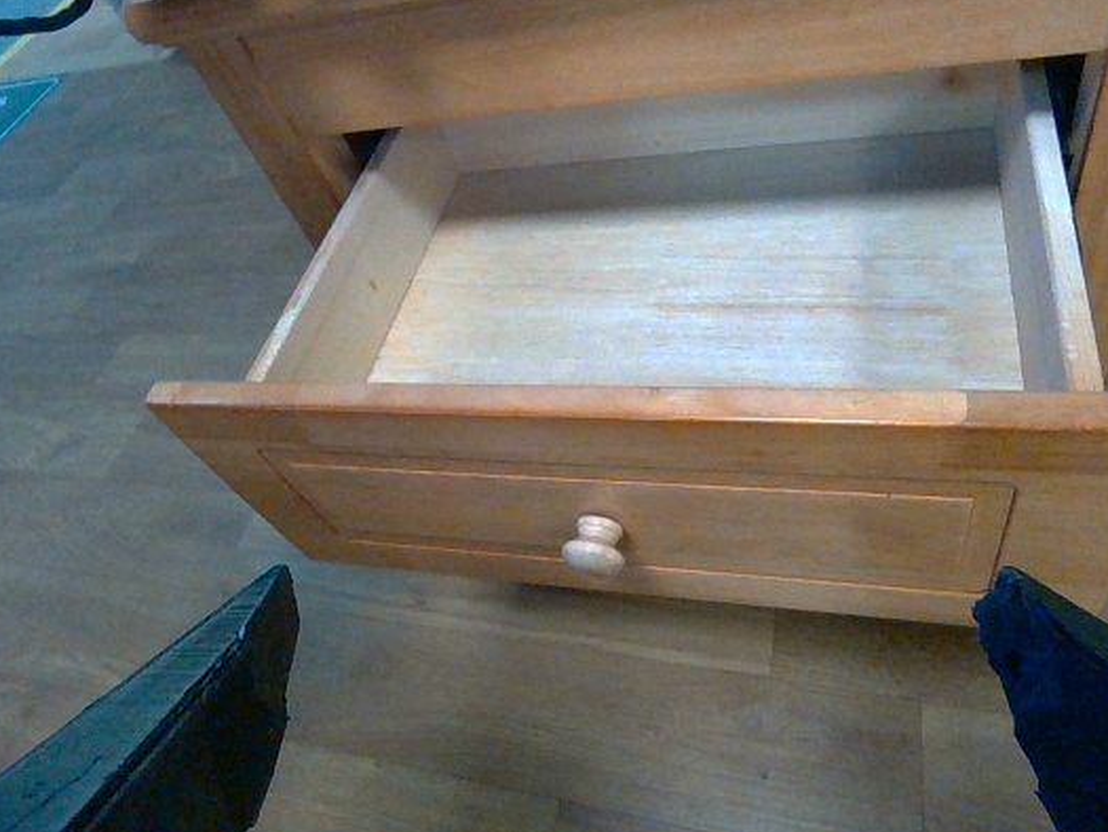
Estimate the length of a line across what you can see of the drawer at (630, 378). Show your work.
Physical span ≈ 36.4 cm
Edge pixels: (170, 426), (1091, 331)
Span in the image = √((1091 - 170)² + (426 - 331)²) = 926 px
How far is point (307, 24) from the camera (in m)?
0.39
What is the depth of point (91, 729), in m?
0.07
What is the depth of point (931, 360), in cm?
38.1
